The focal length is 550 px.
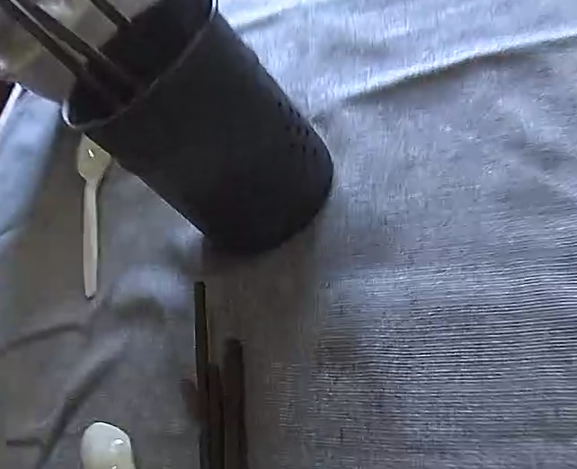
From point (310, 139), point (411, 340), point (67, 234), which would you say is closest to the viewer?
point (411, 340)

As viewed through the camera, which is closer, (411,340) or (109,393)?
(411,340)

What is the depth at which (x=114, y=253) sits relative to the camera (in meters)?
0.320

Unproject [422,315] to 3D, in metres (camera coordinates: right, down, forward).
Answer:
(0.051, 0.029, 0.201)

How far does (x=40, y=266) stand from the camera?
0.361 meters

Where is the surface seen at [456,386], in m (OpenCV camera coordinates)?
(0.059, 0.050, 0.181)

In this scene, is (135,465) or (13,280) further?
(13,280)

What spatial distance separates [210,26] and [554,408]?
6.87 inches

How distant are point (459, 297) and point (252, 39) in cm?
25.1

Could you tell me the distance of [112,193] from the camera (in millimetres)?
356

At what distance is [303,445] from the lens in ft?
0.643

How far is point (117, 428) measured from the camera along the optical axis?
0.240 m

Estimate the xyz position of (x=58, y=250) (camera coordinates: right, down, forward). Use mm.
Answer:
(-157, 7, 359)

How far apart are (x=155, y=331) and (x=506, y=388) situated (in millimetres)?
170

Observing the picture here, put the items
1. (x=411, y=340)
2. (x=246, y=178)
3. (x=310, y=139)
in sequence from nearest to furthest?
(x=411, y=340) < (x=246, y=178) < (x=310, y=139)

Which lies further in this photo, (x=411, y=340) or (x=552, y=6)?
(x=552, y=6)

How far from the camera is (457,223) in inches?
8.49

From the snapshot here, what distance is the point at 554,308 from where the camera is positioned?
0.177m

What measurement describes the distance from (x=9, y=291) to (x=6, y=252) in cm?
4.9

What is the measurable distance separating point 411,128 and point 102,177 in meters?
0.219

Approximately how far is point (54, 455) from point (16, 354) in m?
0.094

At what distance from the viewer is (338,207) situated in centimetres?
25.0

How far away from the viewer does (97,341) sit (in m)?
0.286
